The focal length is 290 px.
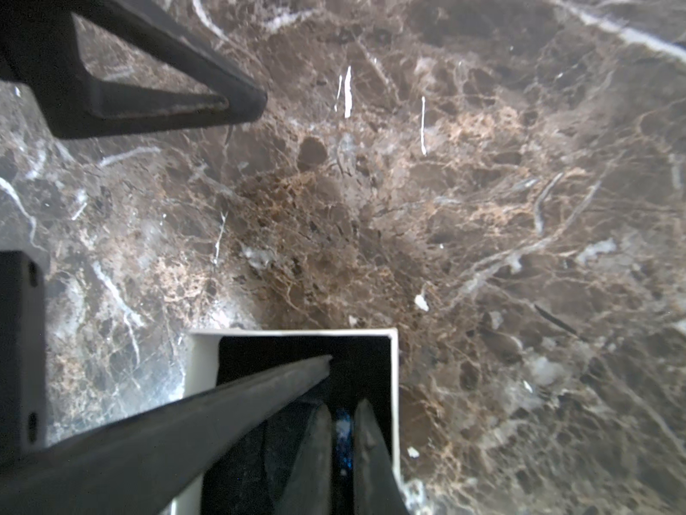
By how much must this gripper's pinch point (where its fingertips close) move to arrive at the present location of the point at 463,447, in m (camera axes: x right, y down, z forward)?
(0.048, 0.020, 0.020)

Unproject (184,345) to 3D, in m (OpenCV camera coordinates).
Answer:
(-0.079, 0.041, 0.143)

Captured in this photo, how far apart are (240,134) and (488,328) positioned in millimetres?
150

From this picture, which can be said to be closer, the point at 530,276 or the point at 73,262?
the point at 530,276

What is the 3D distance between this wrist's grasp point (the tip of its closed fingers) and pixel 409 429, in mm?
40

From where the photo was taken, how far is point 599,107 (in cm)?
12.4

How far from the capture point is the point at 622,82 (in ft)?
0.41

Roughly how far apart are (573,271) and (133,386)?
0.686 ft

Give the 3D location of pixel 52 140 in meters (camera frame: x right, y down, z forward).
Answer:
(-0.182, -0.068, 0.179)

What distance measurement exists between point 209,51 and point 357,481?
0.413 feet

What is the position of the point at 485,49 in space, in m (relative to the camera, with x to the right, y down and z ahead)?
(0.068, -0.092, 0.137)

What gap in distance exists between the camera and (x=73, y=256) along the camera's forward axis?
0.536 feet

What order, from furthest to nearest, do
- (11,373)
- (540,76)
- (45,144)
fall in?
(45,144), (540,76), (11,373)

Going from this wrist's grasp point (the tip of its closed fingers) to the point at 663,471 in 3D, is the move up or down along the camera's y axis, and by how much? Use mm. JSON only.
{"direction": "down", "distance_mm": 21}

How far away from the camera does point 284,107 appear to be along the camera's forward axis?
0.15m

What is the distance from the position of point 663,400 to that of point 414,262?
10.0 centimetres

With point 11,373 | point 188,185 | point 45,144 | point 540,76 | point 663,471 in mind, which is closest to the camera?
point 11,373

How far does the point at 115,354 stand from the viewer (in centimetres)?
15.0

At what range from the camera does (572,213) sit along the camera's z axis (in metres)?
0.12

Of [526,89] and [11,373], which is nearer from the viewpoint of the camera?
[11,373]

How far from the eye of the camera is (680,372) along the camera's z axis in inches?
4.19

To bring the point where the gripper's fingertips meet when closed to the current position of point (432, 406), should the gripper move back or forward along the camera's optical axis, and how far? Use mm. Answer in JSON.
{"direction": "forward", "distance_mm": 24}

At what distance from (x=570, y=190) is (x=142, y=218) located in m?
0.21

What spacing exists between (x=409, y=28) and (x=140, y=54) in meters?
0.16

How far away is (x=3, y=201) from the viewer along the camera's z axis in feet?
0.59

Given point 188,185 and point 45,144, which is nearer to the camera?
point 188,185

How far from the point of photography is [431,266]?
0.13m
